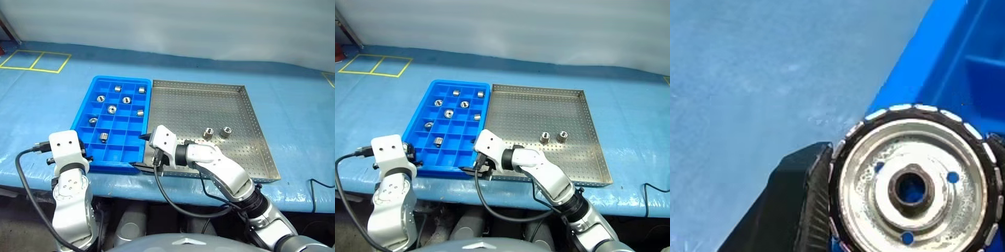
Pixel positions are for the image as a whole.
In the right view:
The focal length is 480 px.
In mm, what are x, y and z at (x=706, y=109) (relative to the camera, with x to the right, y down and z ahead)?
(-68, -9, 256)

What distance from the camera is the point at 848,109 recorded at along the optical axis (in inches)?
9.09

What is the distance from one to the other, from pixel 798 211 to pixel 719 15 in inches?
9.85

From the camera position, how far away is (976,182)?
0.095m

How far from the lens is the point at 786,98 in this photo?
0.814ft

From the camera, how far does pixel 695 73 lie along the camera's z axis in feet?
0.901

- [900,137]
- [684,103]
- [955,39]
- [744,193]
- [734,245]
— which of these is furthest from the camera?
[684,103]

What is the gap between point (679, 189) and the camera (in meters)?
0.229

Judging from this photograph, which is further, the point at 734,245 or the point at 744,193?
the point at 744,193

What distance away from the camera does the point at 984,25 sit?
17.2cm

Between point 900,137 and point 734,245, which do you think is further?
point 900,137

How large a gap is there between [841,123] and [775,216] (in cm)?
15.0

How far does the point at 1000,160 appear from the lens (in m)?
0.094

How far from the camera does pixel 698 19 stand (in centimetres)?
30.6

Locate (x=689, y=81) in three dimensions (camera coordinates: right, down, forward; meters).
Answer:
(-0.082, -0.025, 0.272)

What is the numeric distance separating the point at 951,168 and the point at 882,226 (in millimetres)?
18

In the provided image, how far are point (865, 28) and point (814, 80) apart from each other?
4.5 cm
